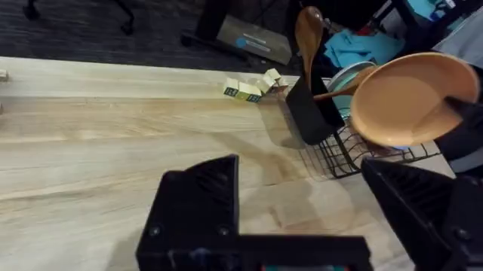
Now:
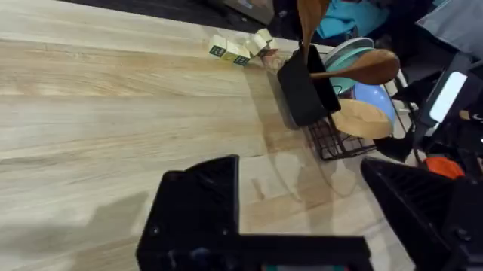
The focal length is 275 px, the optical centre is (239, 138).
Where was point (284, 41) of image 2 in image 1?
[295, 77]
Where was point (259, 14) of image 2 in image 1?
[277, 56]
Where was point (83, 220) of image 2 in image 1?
[114, 245]
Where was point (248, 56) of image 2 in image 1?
[259, 93]
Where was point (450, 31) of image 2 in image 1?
[471, 53]
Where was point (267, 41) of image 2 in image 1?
[276, 79]
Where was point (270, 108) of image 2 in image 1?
[284, 139]
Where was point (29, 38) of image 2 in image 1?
[74, 94]
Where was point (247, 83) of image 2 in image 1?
[261, 118]
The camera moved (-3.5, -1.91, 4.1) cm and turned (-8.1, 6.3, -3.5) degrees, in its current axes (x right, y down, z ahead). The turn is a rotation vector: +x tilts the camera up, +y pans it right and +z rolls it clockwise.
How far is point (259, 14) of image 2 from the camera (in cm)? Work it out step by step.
In image 1: (277, 56)
Lens distortion: small
With the camera's turn undone = (277, 56) rotated by (8.1, -6.3, 3.5) degrees = (254, 14)
Shift in x = 254 - 259 = -5 px, too small to triangulate
Depth ≈ 209.0 cm
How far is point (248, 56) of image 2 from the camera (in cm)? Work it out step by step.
In image 1: (259, 93)
Lens distortion: small
With the camera's turn undone = (259, 93) rotated by (8.1, -6.3, 3.5) degrees = (233, 52)
Shift in x = 233 - 248 = -15 px
Pixels from centre = 233 - 239 = -6 px
Depth = (focal length × move right - pixels from centre × move ahead) / shift = (275 × (-3.5) - (-6) × 4.1) / (-15) = (-962.5 - (-24.6)) / (-15) = -937.9 / (-15) = 62.5 cm
